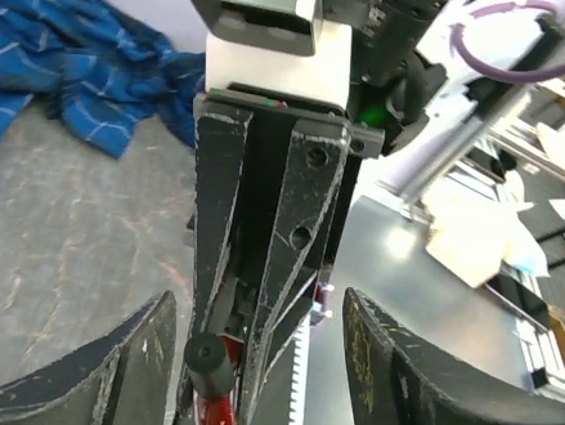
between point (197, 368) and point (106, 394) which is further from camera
point (197, 368)
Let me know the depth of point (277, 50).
19.7 cm
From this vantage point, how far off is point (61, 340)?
44.6 cm
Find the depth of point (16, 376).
40.8 cm
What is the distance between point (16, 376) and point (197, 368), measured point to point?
32.9 cm
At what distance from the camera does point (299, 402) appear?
52.6 cm
